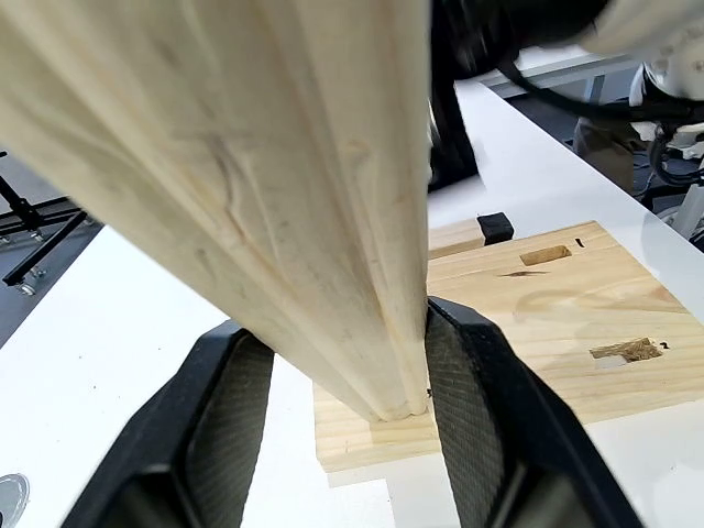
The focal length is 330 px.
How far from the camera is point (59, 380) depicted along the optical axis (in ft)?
1.01

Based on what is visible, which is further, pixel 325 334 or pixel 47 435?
pixel 47 435

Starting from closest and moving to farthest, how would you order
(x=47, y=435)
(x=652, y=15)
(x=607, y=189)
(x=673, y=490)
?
(x=652, y=15) < (x=673, y=490) < (x=47, y=435) < (x=607, y=189)

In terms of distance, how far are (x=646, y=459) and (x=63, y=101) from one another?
0.26 meters

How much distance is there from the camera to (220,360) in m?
0.07

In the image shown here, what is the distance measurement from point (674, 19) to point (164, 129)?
200 mm

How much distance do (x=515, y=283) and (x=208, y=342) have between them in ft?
0.70

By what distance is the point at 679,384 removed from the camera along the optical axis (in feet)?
0.60

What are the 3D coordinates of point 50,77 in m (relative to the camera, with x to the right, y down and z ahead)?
(-0.031, -0.022, 0.034)

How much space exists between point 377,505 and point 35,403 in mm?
315

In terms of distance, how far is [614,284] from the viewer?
226 millimetres

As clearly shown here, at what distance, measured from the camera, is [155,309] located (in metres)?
0.35

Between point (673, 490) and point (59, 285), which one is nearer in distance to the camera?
point (673, 490)

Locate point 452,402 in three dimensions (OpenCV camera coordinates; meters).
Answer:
(0.022, 0.025, 0.072)

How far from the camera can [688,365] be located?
0.609ft

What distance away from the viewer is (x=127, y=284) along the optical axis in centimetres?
39.4

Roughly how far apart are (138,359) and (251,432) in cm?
29.1

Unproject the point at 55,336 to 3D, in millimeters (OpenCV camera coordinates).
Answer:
(-315, 51, 354)

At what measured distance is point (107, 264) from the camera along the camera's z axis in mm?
434

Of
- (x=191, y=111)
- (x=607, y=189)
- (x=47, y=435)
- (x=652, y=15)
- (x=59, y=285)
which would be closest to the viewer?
(x=191, y=111)

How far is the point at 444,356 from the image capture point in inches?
3.07

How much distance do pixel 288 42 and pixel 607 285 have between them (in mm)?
264

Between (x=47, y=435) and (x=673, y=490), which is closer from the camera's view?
(x=673, y=490)
